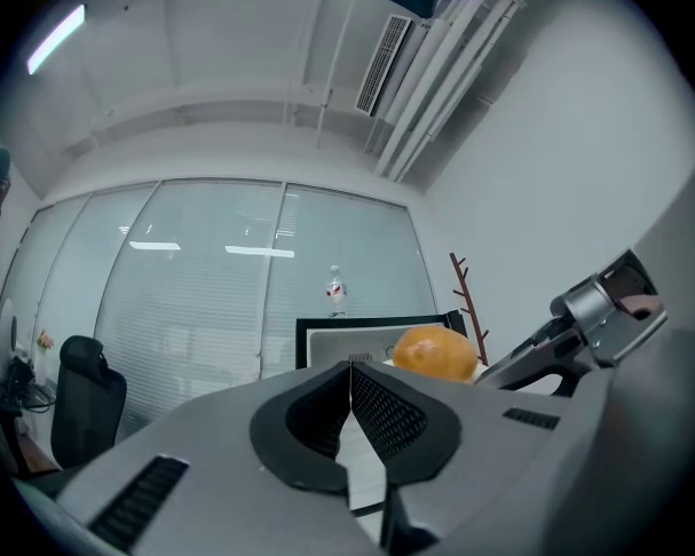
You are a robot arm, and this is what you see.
Operator: Estimate the distance from the camera to point (x=440, y=126). Report lengths in centimeters. Use a full sentence.
Robot: Measured from the camera, point (x=440, y=126) is 102.2 centimetres away.
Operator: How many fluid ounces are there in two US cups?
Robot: 16 fluid ounces
Operator: distance from camera to point (x=450, y=279)? Report lengths in centimeters. Use a full sentence.
Robot: From where the picture was taken, point (x=450, y=279) is about 118.8 centimetres away.
Operator: depth check: point (x=416, y=302) vs point (x=205, y=378), which is farther
Use a full sentence.
Robot: Of point (x=416, y=302) and point (x=205, y=378), the camera is farther from point (x=416, y=302).
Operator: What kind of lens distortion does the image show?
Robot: It has a strong fisheye look, with curved lines and dark corners.
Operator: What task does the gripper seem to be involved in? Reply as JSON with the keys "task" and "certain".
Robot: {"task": "handling objects on a tabletop, possibly the round orange item", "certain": false}
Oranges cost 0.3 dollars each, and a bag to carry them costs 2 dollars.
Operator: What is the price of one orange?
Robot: 0.3 dollars
Operator: What depth does the camera see the spot @ (x=435, y=352) at? Report lengths in centimeters. Use a full sentence.
Robot: The camera is separated from the spot @ (x=435, y=352) by 14.9 centimetres.
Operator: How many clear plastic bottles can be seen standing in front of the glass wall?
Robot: One bottle
